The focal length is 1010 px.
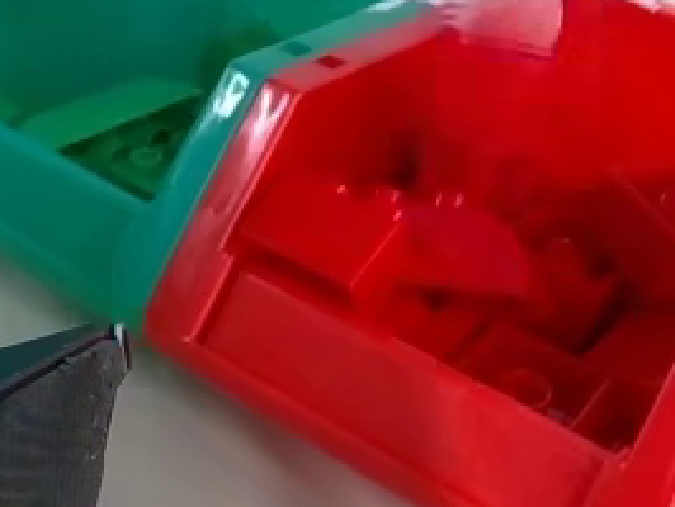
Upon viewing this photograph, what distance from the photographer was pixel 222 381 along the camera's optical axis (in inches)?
8.61

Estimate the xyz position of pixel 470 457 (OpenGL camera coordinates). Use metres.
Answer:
(0.026, -0.040, -0.194)

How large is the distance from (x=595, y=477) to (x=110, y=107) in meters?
0.189

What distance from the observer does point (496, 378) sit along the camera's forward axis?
22.4cm

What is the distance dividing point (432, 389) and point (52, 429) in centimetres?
12.1

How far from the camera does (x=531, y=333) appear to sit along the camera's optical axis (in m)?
0.236

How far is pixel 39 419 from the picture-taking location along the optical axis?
0.082 meters

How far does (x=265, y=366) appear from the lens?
8.46 inches

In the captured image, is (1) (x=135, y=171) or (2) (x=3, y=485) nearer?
(2) (x=3, y=485)

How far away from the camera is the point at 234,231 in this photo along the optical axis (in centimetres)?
22.0

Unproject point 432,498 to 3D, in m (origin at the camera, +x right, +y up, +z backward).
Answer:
(0.019, -0.048, -0.193)

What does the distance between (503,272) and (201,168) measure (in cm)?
7.2

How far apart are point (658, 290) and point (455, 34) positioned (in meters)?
0.087

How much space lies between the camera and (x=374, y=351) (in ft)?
0.673

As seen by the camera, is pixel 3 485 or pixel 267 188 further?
pixel 267 188

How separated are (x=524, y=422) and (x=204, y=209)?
0.085 m

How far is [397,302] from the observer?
223 millimetres

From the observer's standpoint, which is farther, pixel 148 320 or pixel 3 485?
pixel 148 320

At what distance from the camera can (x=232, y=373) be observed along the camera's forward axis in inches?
8.53

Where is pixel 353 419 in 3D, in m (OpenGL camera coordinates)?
(0.004, -0.034, -0.206)

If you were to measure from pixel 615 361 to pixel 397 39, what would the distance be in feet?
0.320
